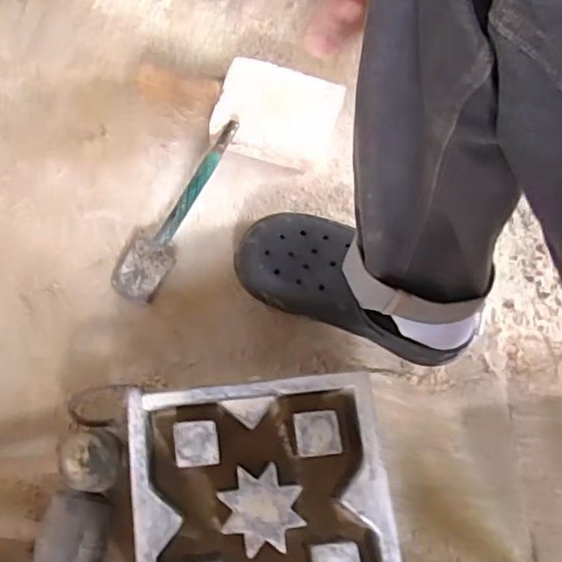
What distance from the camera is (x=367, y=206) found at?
1.614 ft

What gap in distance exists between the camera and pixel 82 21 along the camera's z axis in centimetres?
77.7

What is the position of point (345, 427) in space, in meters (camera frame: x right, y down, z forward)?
(0.063, 0.153, 0.616)

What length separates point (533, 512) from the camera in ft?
2.181

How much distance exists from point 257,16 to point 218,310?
0.408 m

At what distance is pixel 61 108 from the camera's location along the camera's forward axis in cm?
72.4

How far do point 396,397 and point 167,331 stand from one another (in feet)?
0.902

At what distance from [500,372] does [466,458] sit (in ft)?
0.357

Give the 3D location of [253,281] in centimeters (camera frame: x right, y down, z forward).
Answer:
(-3.4, 0.1, 65.1)

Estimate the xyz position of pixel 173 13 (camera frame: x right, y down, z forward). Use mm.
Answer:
(-150, -362, 791)

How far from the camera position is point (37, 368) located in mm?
654

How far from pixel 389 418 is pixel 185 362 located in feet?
0.788

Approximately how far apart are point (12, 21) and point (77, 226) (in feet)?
1.038

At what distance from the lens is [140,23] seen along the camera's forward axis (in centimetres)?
77.4

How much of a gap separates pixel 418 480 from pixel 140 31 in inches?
25.92

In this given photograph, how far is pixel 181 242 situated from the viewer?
2.327 ft

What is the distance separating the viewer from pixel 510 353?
72.0 cm

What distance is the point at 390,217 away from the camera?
49.9 centimetres
